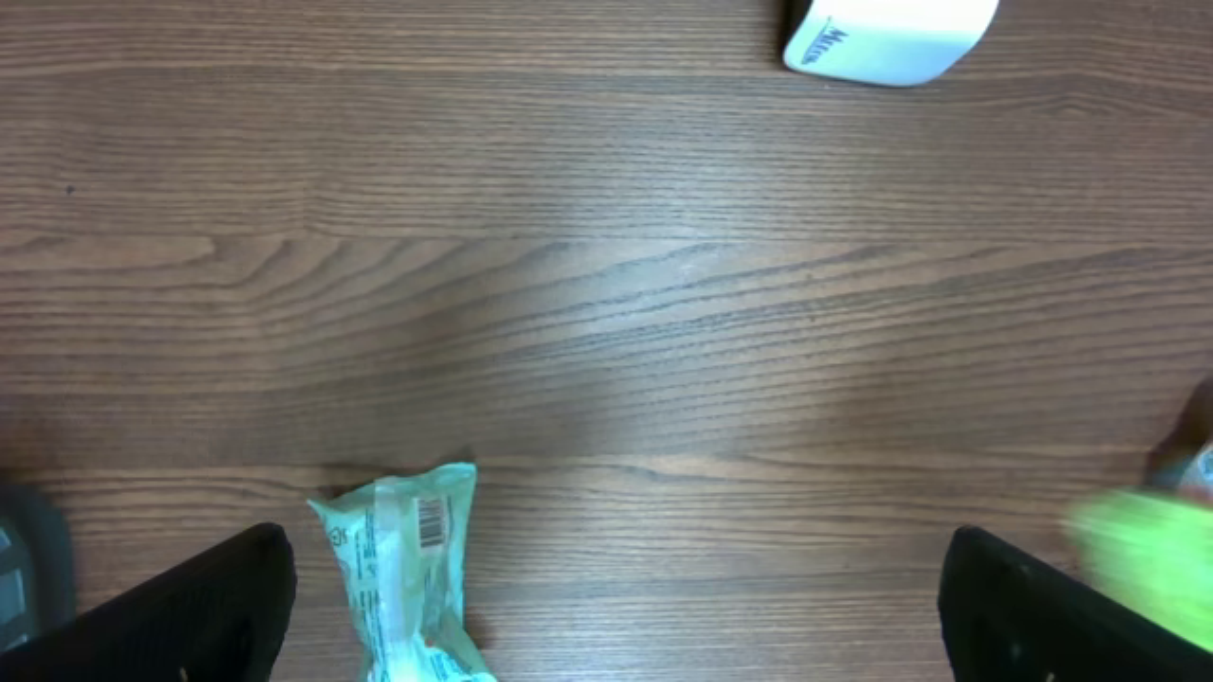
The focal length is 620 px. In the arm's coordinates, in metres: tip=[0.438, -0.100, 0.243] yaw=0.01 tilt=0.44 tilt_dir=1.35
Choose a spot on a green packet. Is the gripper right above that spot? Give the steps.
Green packet: at (393, 521)
Spot straight below the gripper: (559, 391)
Error right in the image ≈ -0.084 m
Error up in the image ≈ -0.063 m
Image right, in the arm's axes = (cos(yaw), sin(yaw)) = (cos(0.01), sin(0.01)) = (1.000, 0.010)
Image up, in the arm's axes = (-sin(yaw), cos(yaw)) = (-0.010, 1.000)
Move = error right × image right + error up × image up = -0.084 × (1.000, 0.010) + (-0.063) × (-0.010, 1.000) = (-0.083, -0.064) m
Goal = tip + move = (0.438, -0.100) + (-0.083, -0.064) = (0.355, -0.164) m
Distance to move = √((-0.083)² + (-0.064)²) = 0.105 m
Lined up (within 0.02 m)? 0.105 ≥ 0.02, so no
